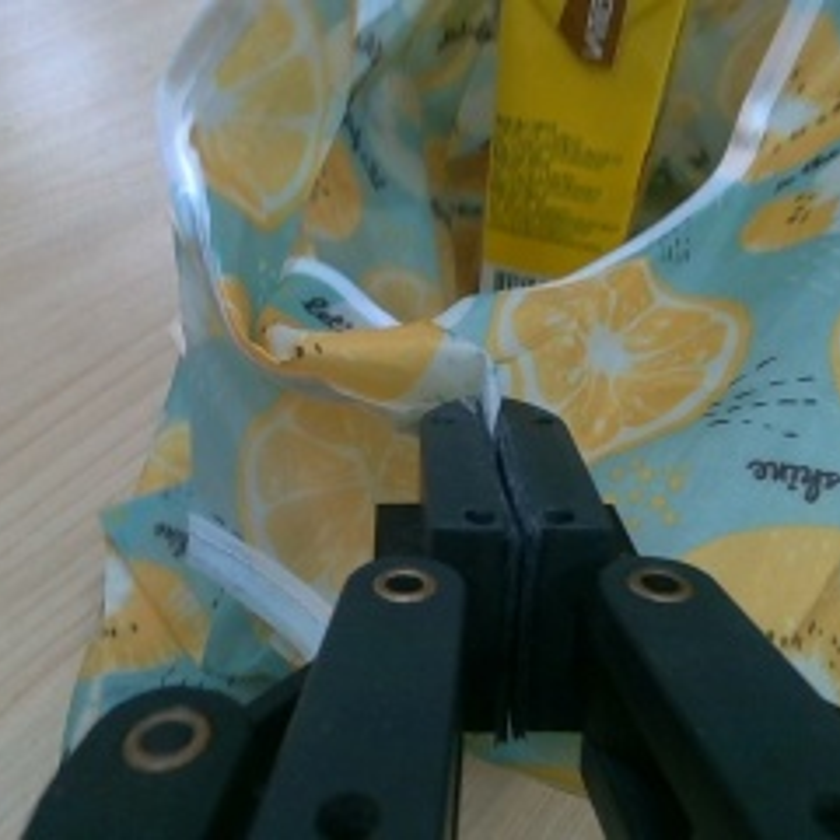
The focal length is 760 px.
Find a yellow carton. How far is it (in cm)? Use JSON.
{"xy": [582, 47], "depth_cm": 17.7}
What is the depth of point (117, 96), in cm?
34.4
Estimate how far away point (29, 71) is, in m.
0.358
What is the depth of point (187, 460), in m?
0.202
